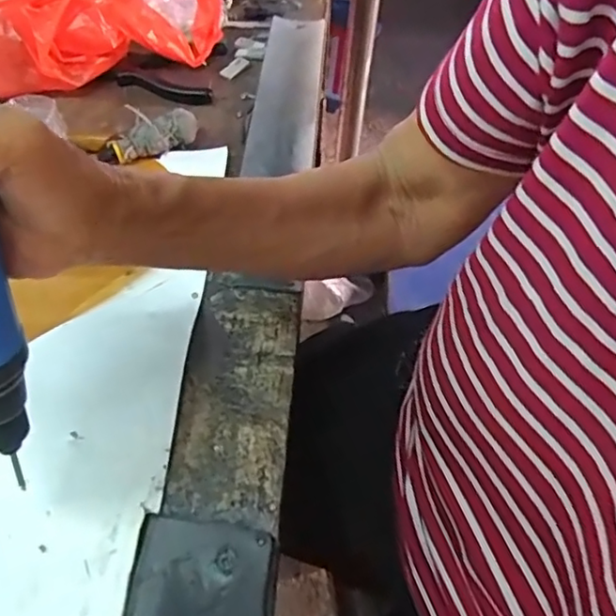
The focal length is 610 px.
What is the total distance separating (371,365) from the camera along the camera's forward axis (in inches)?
17.72

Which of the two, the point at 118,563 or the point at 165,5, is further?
the point at 165,5

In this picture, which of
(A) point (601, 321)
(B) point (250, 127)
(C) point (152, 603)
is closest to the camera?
(A) point (601, 321)

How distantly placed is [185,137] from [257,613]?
32.0 cm

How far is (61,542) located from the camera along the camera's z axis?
0.964 ft

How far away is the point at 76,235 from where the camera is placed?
0.708 feet

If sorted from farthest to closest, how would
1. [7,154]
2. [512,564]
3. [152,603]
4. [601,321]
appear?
1. [512,564]
2. [152,603]
3. [601,321]
4. [7,154]

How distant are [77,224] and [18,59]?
36.9cm

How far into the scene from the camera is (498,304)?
27.6 centimetres

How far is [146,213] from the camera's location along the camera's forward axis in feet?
0.79

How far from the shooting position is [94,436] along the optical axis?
0.32 m

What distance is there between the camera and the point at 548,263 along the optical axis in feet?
0.83

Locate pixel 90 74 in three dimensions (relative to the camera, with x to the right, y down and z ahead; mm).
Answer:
(-194, -208, 497)

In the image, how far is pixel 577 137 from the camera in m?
0.23

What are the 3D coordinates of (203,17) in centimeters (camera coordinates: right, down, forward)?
(-9.3, -26.2, 50.7)

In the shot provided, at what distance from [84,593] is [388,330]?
27.6cm

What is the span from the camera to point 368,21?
80.4cm

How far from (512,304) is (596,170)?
0.07 m

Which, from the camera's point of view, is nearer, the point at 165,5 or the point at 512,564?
the point at 512,564

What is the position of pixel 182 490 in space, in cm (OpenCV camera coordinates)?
(-6.3, 8.7, 31.2)

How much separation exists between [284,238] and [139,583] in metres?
0.17

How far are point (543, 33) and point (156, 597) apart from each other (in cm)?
27.7
